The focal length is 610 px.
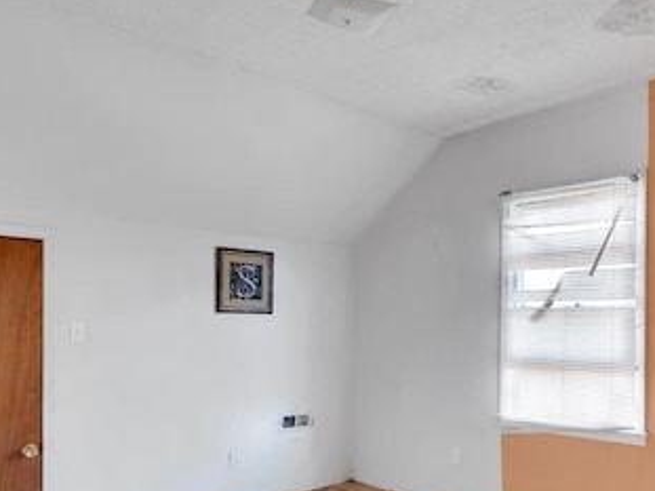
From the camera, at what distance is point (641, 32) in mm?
2677

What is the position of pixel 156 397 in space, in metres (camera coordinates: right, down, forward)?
(-1.07, 0.98, 3.91)

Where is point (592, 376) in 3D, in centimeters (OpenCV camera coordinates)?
(154, 75, 329)

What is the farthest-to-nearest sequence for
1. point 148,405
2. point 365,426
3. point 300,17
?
point 365,426 → point 148,405 → point 300,17

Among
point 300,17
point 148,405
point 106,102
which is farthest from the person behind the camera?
point 148,405

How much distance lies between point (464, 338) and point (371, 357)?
3.15 feet

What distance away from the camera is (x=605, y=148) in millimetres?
3400

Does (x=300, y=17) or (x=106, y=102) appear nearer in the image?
(x=300, y=17)

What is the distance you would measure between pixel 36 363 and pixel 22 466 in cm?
57

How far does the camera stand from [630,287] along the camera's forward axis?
3.19 m

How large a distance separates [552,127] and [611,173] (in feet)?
1.66

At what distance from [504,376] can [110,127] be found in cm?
268

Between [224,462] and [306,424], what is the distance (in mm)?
735

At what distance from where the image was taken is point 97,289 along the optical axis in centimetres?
378

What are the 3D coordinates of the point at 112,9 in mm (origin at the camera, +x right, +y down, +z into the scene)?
(-843, -926, 2704)

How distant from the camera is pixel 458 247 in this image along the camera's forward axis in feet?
13.7

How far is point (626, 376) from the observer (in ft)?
10.3

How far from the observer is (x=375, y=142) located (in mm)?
4142

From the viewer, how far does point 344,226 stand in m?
4.78

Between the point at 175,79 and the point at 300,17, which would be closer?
the point at 300,17

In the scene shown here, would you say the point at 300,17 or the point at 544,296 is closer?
the point at 300,17

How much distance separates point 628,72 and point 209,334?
9.82 ft

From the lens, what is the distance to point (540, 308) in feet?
11.7
